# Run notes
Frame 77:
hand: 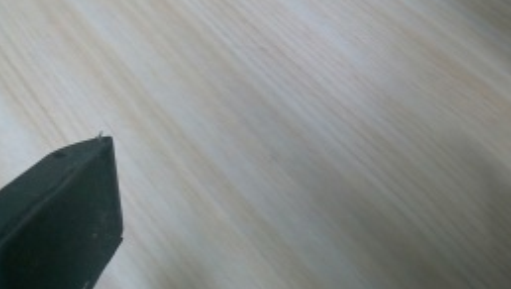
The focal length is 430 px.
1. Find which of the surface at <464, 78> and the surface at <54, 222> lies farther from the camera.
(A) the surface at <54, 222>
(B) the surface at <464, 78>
B
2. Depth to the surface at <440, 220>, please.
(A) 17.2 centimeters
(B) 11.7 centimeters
B
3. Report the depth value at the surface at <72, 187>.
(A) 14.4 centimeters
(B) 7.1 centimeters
B
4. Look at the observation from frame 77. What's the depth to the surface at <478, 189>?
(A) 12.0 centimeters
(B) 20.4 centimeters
A
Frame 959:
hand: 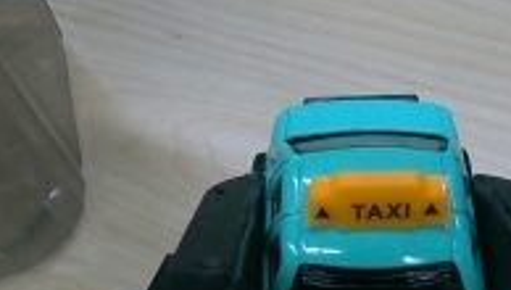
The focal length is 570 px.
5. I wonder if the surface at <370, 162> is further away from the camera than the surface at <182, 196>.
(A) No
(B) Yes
A
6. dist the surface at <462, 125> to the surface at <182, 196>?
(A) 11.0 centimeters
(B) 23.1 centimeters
A
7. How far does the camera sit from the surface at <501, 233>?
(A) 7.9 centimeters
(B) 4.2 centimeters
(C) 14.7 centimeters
A
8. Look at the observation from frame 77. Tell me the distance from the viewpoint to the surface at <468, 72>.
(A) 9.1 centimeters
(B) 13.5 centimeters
B
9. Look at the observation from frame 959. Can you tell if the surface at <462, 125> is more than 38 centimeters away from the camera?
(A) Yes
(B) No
B
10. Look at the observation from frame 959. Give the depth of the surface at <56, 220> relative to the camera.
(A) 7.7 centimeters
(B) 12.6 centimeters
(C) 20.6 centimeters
C
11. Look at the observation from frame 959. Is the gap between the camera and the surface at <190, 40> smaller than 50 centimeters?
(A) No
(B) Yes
B
